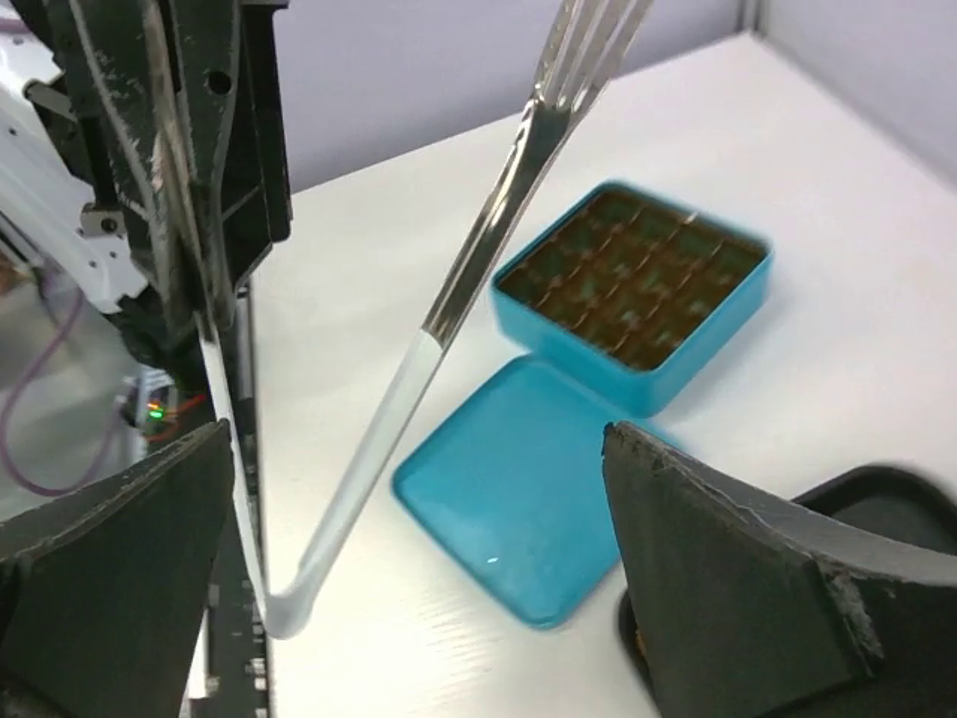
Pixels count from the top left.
### how far left-right is the black tray located at (881, 500) relative to the hand
For the black tray located at (881, 500): 0.321 meters right.

### i need the depth for the black tray located at (881, 500)
Around 0.446 meters.

